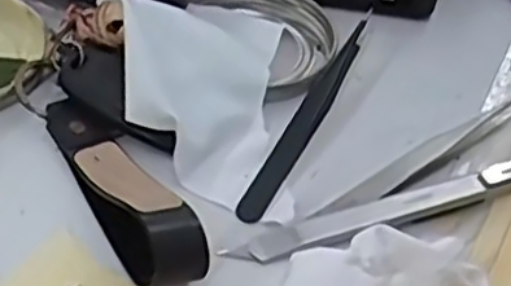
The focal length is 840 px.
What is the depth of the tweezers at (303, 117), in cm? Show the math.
Edges: (371, 11), (242, 222)
True size across the line of sight ≈ 10.3 cm
Apparent size = √((371 − 242)² + (222 − 11)²) = 247 px
Distance = focal length × true size ÷ apparent size = 840 × 10.3 ÷ 247 = 35.0 cm
